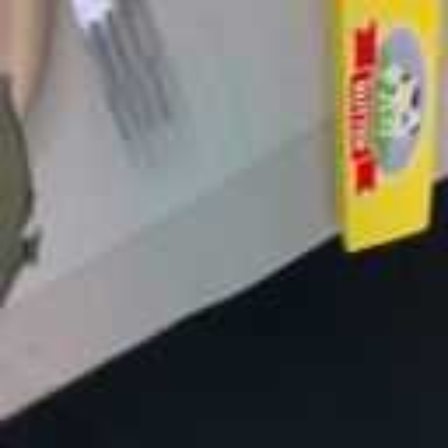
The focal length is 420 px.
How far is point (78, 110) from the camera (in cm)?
16.7
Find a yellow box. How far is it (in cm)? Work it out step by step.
Position in the image: (386, 50)
Opposite edges: (337, 126), (432, 126)
Span in pixels = 432 - 337 = 95 px
Real span ~ 3.5 cm
Distance = focal length * real span / span in pixels = 420 * 3.5 / 95 = 15.5 cm
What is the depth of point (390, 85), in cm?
15.6
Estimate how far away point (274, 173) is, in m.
0.172
